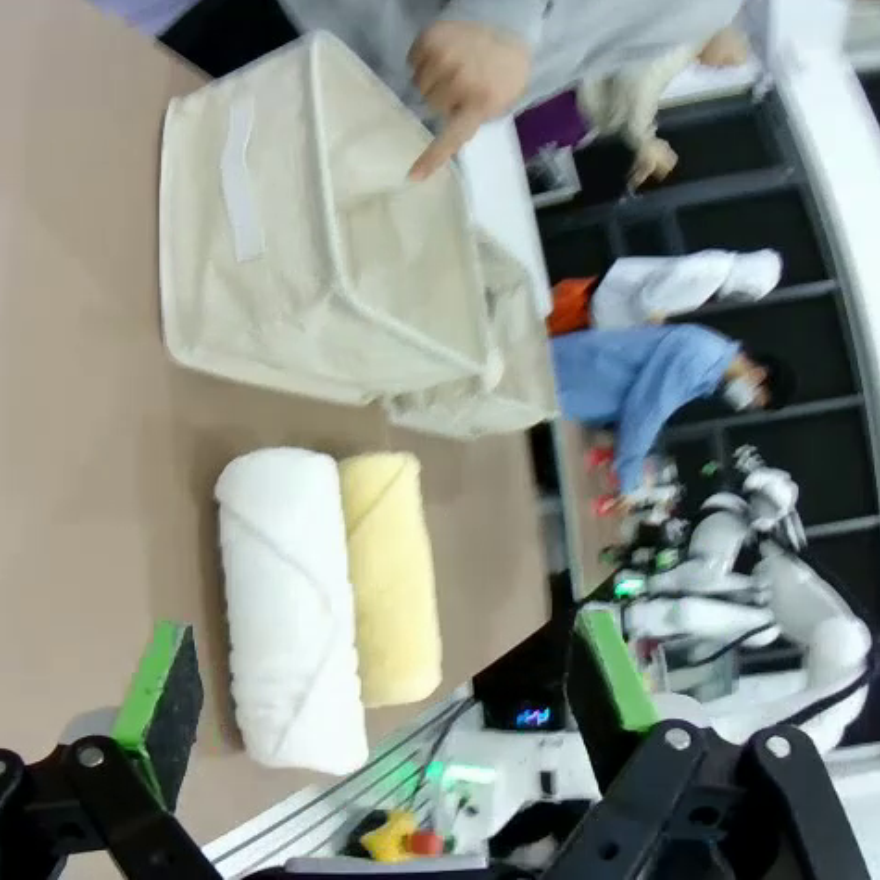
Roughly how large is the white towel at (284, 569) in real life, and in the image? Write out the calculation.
Real size: about 20.5 cm
Edge pixels: (273, 448), (304, 767)
Apparent size = sqrt((304 - 273)^2 + (767 - 448)^2) = 321 px
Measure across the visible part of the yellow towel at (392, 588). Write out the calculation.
Real size: about 20.5 cm
Edge pixels: (380, 455), (404, 702)
Apparent size = sqrt((404 - 380)^2 + (702 - 455)^2) = 248 px
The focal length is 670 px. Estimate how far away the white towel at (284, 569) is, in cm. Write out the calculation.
Depth = focal length * real size / apparent size = 670 * 20.5 / 321 = 42.8 cm
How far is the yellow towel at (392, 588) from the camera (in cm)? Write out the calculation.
Depth = focal length * real size / apparent size = 670 * 20.5 / 248 = 55.4 cm
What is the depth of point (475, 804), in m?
0.955
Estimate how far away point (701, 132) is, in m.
3.705
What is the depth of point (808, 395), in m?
3.402
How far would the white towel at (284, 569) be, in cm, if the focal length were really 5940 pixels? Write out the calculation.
Depth = focal length * real size / apparent size = 5940 * 20.5 / 321 = 379.3 cm
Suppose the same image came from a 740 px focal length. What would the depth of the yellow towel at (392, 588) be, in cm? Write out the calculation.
Depth = focal length * real size / apparent size = 740 * 20.5 / 248 = 61.2 cm
